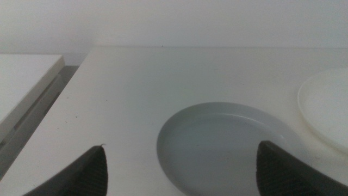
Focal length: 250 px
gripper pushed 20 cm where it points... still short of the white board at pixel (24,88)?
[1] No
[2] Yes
2
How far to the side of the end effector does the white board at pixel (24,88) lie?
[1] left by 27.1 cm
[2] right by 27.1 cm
1
